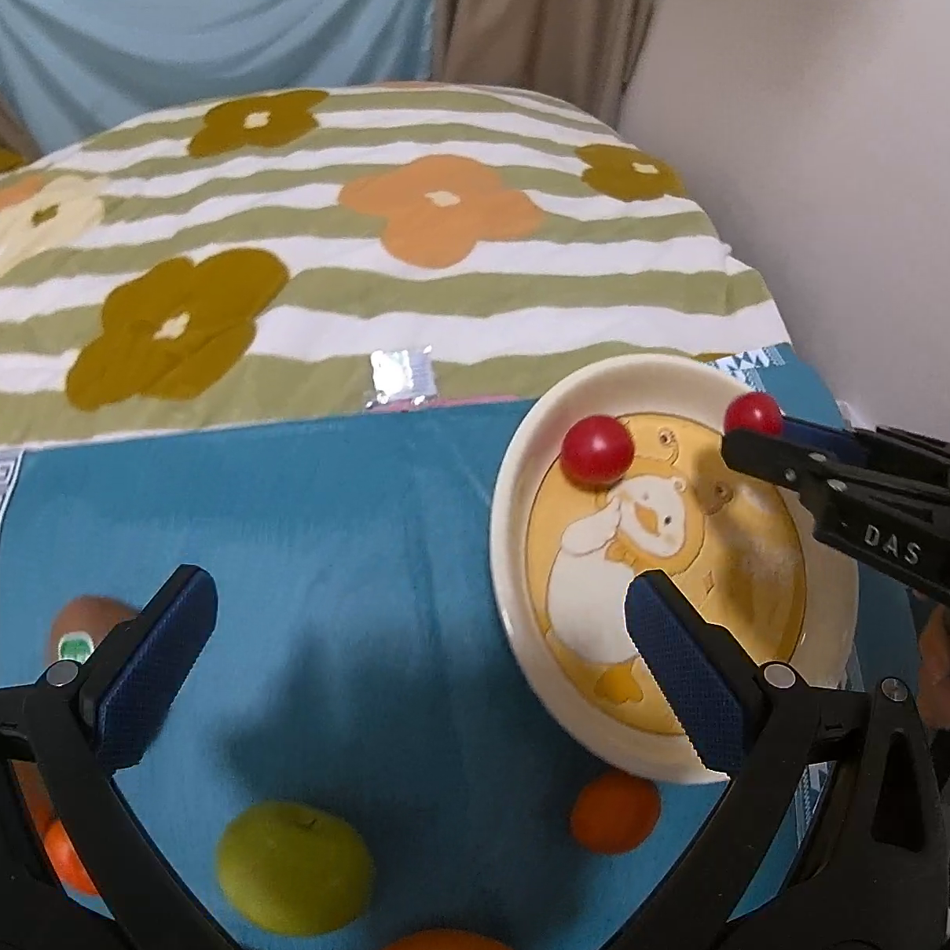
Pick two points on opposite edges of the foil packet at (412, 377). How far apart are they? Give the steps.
Real size ≈ 6.3 cm
Edge pixels: (373, 381), (434, 376)
Size in the image = √((434 − 373)² + (381 − 376)²) = 61 px
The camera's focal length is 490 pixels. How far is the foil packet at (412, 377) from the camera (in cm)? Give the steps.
Depth = focal length × real size ÷ size in the image = 490 × 6.3 ÷ 61 = 50.6 cm
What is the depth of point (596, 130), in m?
0.873
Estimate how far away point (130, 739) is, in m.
0.061
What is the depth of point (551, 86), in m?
1.078
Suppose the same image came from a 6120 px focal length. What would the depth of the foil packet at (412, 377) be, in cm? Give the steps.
Depth = focal length × real size ÷ size in the image = 6120 × 6.3 ÷ 61 = 632.1 cm
